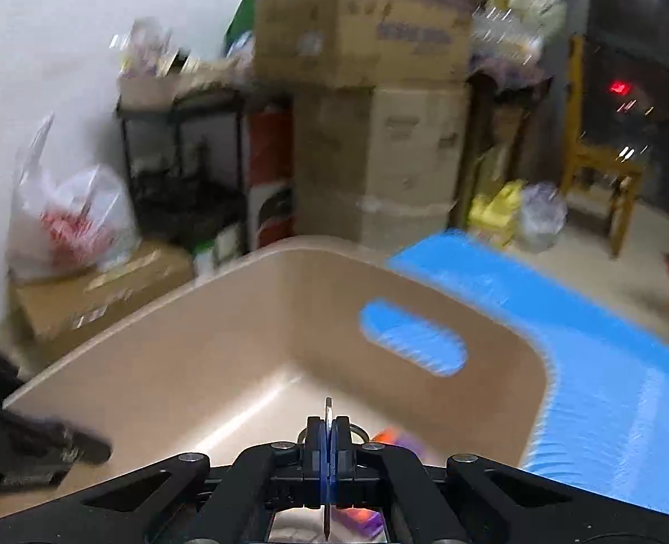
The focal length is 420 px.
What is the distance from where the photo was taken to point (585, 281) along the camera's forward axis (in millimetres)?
1446

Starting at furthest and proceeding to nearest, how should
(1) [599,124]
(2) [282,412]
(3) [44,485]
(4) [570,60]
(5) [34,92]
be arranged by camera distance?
(1) [599,124] → (4) [570,60] → (5) [34,92] → (2) [282,412] → (3) [44,485]

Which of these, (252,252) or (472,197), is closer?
(252,252)

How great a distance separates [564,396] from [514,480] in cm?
33.1

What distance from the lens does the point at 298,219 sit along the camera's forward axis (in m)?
1.127

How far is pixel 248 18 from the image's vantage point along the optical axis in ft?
3.573

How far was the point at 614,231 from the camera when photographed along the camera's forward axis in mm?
1893

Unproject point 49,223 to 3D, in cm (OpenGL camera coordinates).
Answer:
(-63.0, 13.1, -78.4)

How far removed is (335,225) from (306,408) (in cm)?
74.3

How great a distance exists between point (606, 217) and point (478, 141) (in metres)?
1.484

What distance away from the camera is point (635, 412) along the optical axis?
325 millimetres

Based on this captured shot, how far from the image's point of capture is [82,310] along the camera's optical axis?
0.777 m

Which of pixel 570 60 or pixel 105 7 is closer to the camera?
pixel 105 7

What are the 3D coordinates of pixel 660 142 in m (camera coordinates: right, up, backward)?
(2.224, 0.988, -2.169)

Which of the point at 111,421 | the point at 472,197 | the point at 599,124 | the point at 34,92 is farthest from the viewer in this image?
the point at 599,124

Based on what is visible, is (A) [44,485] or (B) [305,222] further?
(B) [305,222]

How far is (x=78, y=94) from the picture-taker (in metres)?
0.911

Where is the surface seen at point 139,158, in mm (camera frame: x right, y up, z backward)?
(-553, 343, -1096)

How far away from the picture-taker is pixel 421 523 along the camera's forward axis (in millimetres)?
60

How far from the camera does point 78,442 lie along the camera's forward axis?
189 mm

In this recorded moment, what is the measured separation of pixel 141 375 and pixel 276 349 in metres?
0.123

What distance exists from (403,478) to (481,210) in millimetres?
1438

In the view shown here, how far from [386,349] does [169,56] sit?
2.977 ft
